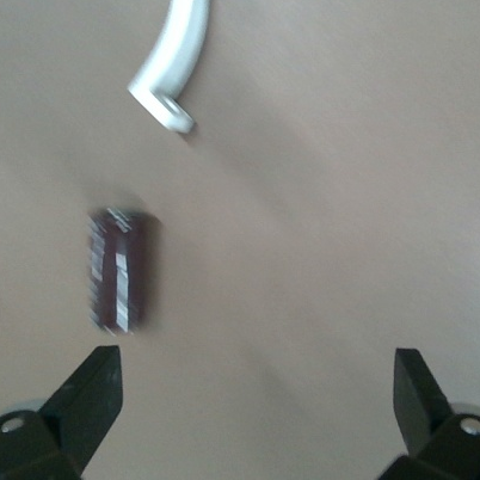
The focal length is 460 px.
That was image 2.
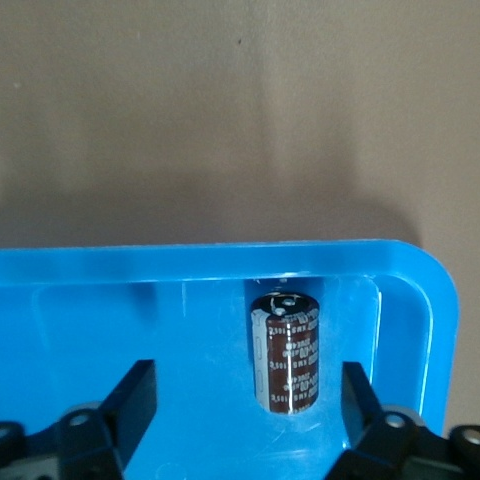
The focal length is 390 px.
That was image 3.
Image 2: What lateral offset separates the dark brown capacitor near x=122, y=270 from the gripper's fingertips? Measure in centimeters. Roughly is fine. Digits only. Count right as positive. -8
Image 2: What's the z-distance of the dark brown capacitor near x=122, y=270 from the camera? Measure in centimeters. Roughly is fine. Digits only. 24
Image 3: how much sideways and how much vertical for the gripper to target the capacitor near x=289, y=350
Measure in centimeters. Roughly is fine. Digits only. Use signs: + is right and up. 2, 2
